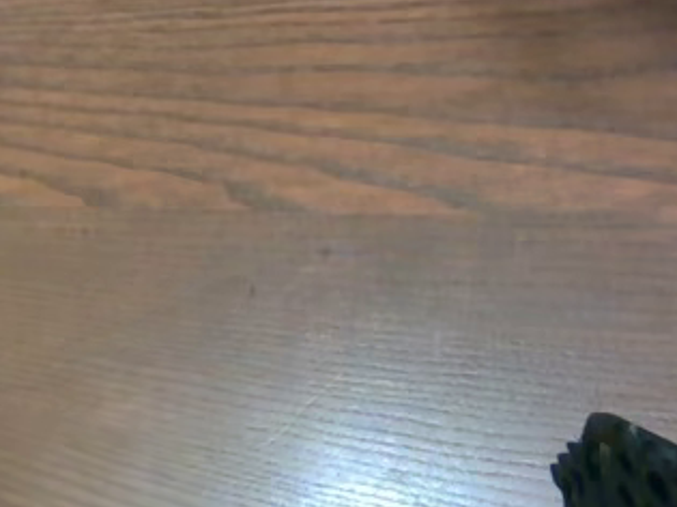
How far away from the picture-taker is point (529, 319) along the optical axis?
0.917ft

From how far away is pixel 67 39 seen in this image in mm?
342

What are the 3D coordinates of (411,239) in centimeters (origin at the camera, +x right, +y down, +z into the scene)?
(2.8, -0.6, 29.2)

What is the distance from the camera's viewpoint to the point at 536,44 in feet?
0.92

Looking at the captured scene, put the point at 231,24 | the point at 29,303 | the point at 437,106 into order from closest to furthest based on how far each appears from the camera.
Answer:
the point at 437,106 → the point at 231,24 → the point at 29,303

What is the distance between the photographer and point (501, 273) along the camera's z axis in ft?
0.93

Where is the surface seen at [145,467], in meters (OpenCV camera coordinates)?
(-0.092, 0.103, 0.324)

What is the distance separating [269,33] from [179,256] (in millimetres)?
109

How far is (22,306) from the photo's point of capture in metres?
0.35

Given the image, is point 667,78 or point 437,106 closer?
point 667,78

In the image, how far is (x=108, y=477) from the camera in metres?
0.33

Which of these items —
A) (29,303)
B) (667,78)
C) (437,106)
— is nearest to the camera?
(667,78)

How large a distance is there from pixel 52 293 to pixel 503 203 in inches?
8.66

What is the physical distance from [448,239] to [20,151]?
22.5cm

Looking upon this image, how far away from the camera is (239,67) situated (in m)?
0.31

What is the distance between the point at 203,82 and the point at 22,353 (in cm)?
17.1

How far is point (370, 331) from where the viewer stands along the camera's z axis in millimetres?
295

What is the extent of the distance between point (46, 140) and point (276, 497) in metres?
0.21

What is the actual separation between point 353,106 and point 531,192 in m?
0.08

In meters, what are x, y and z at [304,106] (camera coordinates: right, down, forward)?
(-0.016, -0.064, 0.305)

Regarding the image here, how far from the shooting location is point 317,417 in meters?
0.30

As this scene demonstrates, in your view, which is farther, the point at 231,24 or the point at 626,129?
the point at 231,24

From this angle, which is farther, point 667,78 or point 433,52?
point 433,52
